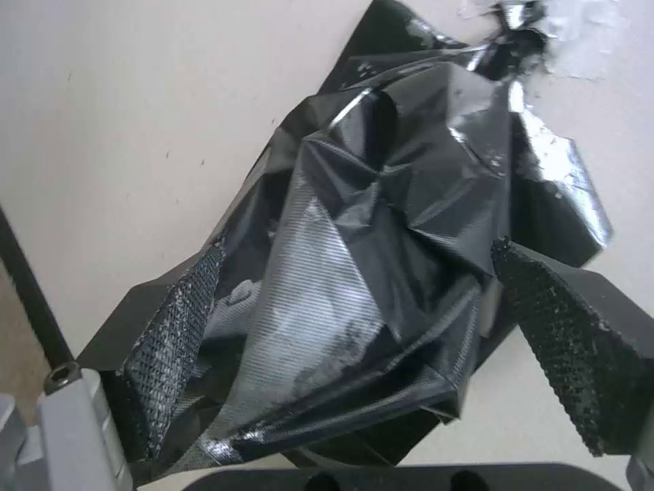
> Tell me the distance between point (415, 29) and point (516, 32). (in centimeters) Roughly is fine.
9
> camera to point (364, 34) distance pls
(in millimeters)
354
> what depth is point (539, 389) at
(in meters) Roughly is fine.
0.32
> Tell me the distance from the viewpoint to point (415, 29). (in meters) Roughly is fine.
0.34
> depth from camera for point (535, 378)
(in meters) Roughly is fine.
0.32
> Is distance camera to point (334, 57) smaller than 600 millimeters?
Yes.
